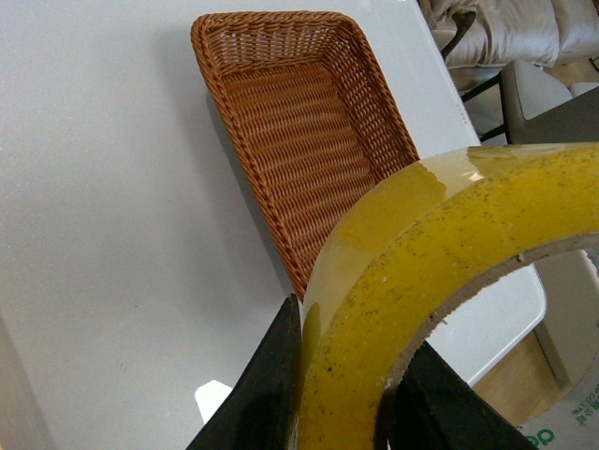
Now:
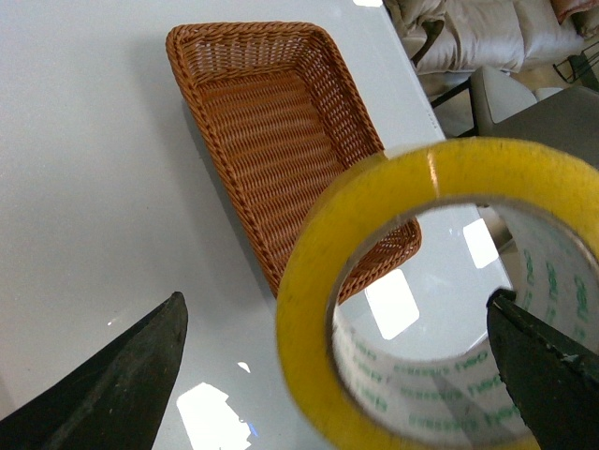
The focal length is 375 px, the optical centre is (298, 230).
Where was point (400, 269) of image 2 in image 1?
hidden
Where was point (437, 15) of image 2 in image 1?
[469, 6]
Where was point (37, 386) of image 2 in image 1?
[57, 379]
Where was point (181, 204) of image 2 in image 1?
[203, 198]
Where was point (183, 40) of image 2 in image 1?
[209, 30]
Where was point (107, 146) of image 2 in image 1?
[130, 138]
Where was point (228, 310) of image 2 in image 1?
[249, 308]
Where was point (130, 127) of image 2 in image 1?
[153, 119]
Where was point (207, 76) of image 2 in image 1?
[231, 67]
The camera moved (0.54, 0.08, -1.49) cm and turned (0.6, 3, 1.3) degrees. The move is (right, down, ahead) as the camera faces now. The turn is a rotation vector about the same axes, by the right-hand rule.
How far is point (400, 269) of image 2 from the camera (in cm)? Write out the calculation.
Same point in image 1: hidden, so can't triangulate
Estimated depth ≈ 56.3 cm
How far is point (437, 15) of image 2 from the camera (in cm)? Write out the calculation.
Same point in image 1: (469, 6)
Lens distortion: small
Corrected for the turn = (469, 6) rotated by (-0.6, -3, -1.3) degrees = (440, 13)
Parallax in x = 440 - 437 = 3 px, too small to triangulate
Estimated depth ≈ 118.5 cm
